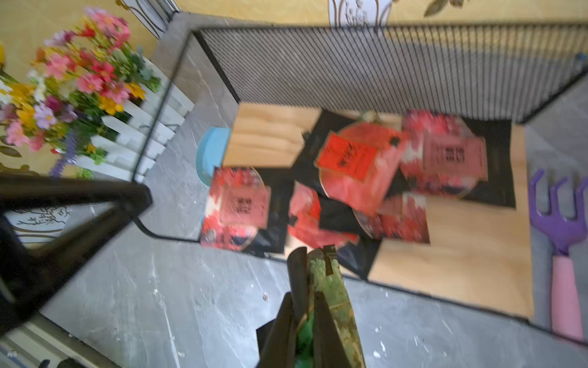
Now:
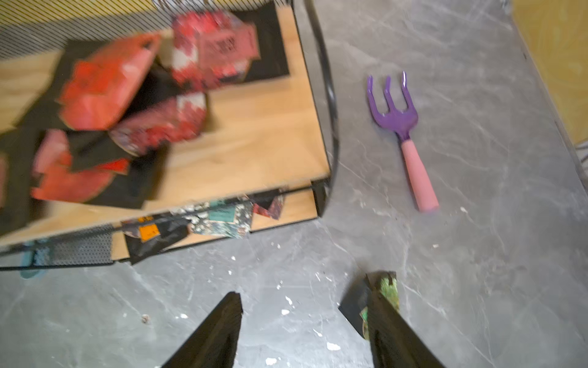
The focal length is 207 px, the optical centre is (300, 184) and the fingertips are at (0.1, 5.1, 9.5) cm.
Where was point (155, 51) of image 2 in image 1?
[401, 151]
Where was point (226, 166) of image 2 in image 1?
[432, 267]
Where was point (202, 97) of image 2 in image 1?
[424, 200]
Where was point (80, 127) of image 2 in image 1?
[334, 197]
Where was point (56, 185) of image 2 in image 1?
[304, 230]
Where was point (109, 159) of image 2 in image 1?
[349, 230]
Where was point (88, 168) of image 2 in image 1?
[332, 230]
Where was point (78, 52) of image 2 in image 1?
[331, 123]
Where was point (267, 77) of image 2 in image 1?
[489, 202]
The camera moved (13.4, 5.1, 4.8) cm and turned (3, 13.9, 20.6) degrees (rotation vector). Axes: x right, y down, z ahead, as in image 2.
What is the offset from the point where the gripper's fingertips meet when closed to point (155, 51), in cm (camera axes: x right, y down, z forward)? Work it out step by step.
Same point in image 1: (401, 151)
Lens distortion: small
Without the rotation = (401, 151) rotated by (-3, -13.9, -20.6) degrees = (330, 142)
Shift in x = 330 - 155 = 175 px
Pixels from centre = 330 - 300 = 30 px
Depth = (focal length * move right - pixels from centre * move ahead) / shift = (207 * 13.4 - 30 * 4.8) / 175 = (2773.8 - 144) / 175 = 2629.8 / 175 = 15.0 cm
Right of the camera ~ -10.5 cm
Down from the camera ~ -9.0 cm
Offset = (right, down, depth) - fingertips = (-10.5, -9.0, 15.0) - (0.1, 5.1, 9.5) = (-10.6, -14.1, 5.5) cm
If I closed now, would that point be between the fingertips? no
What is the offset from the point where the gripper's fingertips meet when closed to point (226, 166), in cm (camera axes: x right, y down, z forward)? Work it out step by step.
Same point in image 1: (432, 267)
Lens distortion: small
Without the rotation = (432, 267) rotated by (-3, -13.9, -20.6) degrees = (391, 230)
Shift in x = 391 - 226 = 165 px
Pixels from centre = 391 - 300 = 91 px
Depth = (focal length * move right - pixels from centre * move ahead) / shift = (207 * 13.4 - 91 * 4.8) / 165 = (2773.8 - 436.8) / 165 = 2337 / 165 = 14.2 cm
Right of the camera = (x - centre x) * depth / focal length = (226 - 300) * 14.2 / 207 = -5.1 cm
Down from the camera = (y - centre y) * depth / focal length = (166 - 184) * 14.2 / 207 = -1.2 cm
Offset = (right, down, depth) - fingertips = (-5.1, -1.2, 14.2) - (0.1, 5.1, 9.5) = (-5.2, -6.3, 4.7) cm
If I closed now, would that point be between the fingertips? no
